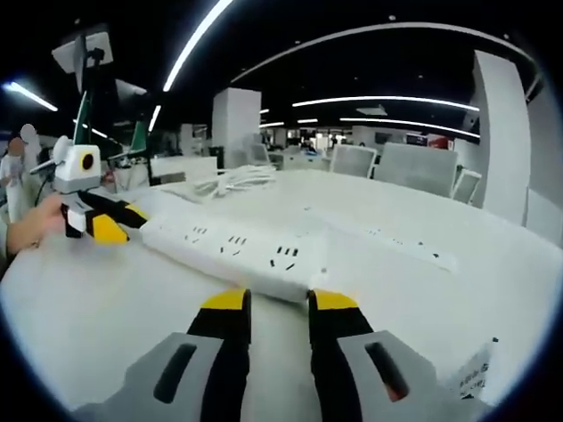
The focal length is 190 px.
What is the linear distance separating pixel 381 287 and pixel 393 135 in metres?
4.82

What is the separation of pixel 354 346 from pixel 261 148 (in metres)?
3.39

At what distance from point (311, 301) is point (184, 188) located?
50.8 centimetres

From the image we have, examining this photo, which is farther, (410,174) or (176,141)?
(176,141)

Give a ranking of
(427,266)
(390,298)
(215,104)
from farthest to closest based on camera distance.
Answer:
(215,104)
(427,266)
(390,298)

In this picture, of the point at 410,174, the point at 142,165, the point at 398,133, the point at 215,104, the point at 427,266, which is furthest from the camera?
the point at 215,104

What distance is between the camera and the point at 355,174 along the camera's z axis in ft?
5.33

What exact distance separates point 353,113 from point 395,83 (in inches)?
60.54

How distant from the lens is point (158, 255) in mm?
177

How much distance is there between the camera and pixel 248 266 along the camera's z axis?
142mm

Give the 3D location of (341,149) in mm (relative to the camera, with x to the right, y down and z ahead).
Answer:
(538, -553, 1567)

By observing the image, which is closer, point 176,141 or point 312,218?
point 312,218

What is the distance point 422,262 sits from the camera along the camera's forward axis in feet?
0.57

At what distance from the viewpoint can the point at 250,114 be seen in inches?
168.22

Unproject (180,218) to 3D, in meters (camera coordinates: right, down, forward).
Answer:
(-0.122, 0.009, 0.205)

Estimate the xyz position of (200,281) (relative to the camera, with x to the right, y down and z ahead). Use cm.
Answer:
(-7.1, 6.3, 14.8)

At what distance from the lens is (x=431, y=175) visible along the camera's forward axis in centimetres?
69.3

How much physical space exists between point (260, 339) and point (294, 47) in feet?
11.59

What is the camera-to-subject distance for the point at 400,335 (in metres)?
0.09

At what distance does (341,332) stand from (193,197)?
16.54 inches

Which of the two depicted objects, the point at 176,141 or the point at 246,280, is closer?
the point at 246,280

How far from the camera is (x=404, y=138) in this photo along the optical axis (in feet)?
11.64

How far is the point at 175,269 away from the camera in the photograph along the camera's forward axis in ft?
0.52
